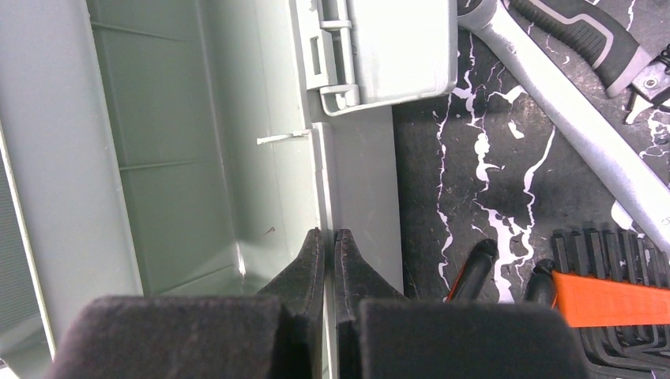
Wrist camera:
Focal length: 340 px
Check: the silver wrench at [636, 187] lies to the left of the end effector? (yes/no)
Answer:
no
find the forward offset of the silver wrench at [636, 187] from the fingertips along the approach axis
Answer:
Approx. 0.023m.
